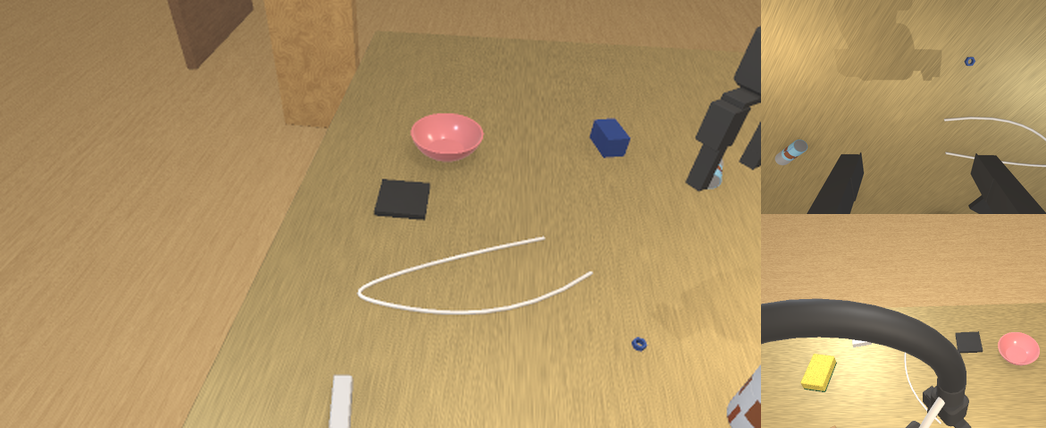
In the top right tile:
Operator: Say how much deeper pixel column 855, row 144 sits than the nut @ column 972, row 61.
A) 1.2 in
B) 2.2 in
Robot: B
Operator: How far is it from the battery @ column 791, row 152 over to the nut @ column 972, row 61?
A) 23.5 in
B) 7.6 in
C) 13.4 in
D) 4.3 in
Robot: C
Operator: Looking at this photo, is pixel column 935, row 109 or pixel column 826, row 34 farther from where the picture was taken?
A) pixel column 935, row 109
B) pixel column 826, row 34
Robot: A
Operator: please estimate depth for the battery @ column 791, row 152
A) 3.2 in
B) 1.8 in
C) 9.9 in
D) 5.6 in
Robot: C
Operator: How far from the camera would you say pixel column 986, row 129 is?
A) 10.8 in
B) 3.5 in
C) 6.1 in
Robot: A
